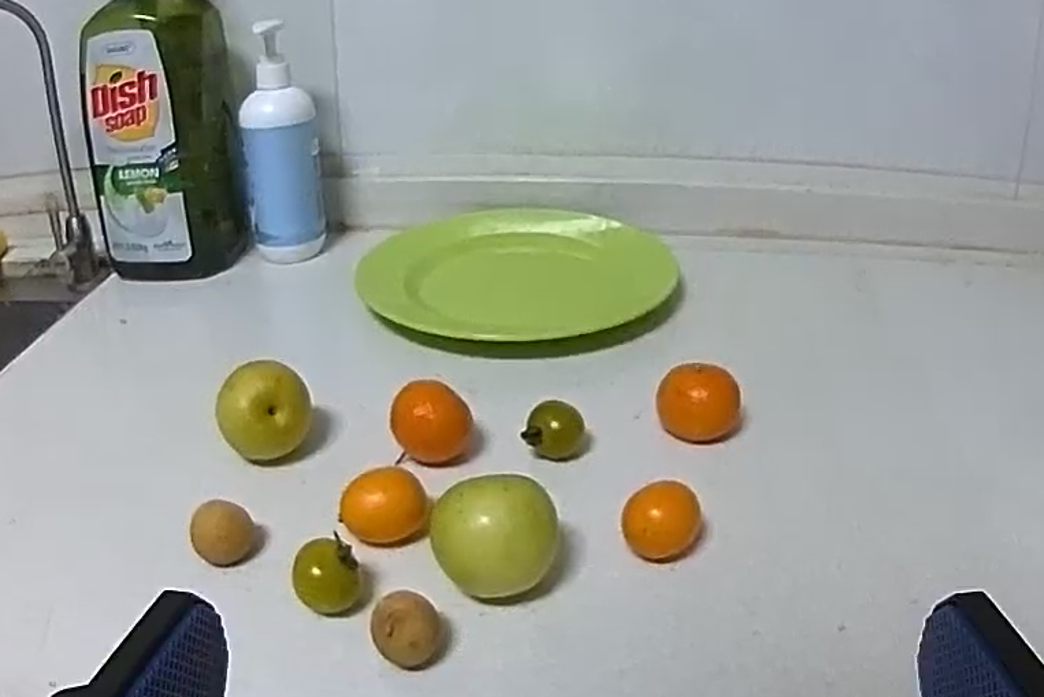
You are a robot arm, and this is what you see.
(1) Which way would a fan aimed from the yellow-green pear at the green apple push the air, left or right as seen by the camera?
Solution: right
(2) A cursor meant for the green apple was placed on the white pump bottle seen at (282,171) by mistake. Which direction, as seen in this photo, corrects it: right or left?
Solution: right
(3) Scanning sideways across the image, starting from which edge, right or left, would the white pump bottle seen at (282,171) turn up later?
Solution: right
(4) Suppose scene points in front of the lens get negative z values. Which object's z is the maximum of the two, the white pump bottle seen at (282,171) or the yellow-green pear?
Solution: the yellow-green pear
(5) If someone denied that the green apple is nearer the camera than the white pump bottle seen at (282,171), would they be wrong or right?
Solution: wrong
